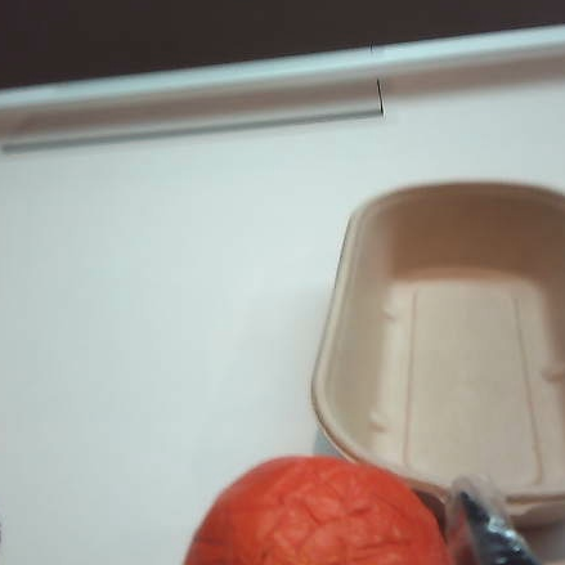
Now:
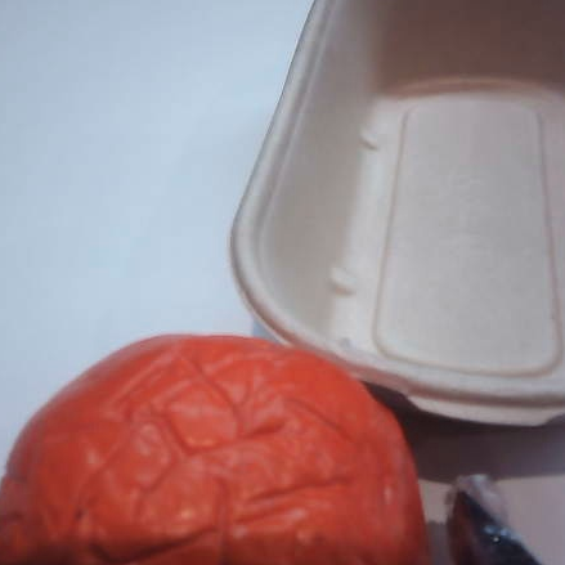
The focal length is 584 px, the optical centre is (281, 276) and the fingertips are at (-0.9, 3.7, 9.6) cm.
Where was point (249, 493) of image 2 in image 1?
[356, 545]
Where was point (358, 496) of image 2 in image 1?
[415, 551]
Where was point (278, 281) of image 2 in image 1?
[342, 421]
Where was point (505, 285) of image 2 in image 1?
[498, 424]
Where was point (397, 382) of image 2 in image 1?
[431, 489]
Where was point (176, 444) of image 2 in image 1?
[311, 518]
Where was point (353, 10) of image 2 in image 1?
[376, 227]
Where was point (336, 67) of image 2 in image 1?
[367, 266]
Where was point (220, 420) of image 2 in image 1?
[334, 505]
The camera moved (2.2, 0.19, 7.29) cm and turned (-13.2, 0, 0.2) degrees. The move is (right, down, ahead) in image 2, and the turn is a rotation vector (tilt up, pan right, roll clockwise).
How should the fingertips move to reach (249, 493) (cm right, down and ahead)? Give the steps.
Same point in image 1: (356, 545)
Lens distortion: small
Without the rotation = (356, 545) rotated by (13.2, 0, -0.2) degrees = (351, 395)
Disparity in x = 351 - 249 = 102 px
Pixels from centre = 351 - 281 = 70 px
Depth = (focal length * move right - pixels from centre * move ahead) / disparity = (584 * 2.2 - 70 * 7.29) / 102 = (1284.8 - 510.3) / 102 = 774.5 / 102 = 7.6 cm
Right of the camera = (x - centre x) * depth / focal length = (249 - 281) * 7.6 / 584 = -0.4 cm
Down from the camera = (y - centre y) * depth / focal length = (493 - 276) * 7.6 / 584 = 2.8 cm
Offset = (right, down, depth) - fingertips = (-0.4, 2.8, 7.6) - (-0.9, 3.7, 9.6) = (0.5, -0.9, -2.0) cm
Between the fingers? no
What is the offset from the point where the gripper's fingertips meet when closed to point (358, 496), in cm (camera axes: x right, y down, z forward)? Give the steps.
Same point in image 1: (415, 551)
Lens distortion: small
Without the rotation = (415, 551) rotated by (13.2, 0, -0.2) degrees = (406, 400)
Disparity in y = 400 - 496 = -96 px
Pixels from centre = 400 - 276 = 124 px
Depth = (focal length * move down - pixels from centre * move ahead) / disparity = (584 * 0.19 - 124 * 7.29) / (-96) = (110.96 - 903.96) / (-96) = -793 / (-96) = 8.3 cm
Right of the camera = (x - centre x) * depth / focal length = (358 - 281) * 8.3 / 584 = 1.1 cm
Down from the camera = (y - centre y) * depth / focal length = (496 - 276) * 8.3 / 584 = 3.1 cm
Offset = (right, down, depth) - fingertips = (1.1, 3.1, 8.3) - (-0.9, 3.7, 9.6) = (2.0, -0.6, -1.3) cm
Between the fingers? maybe
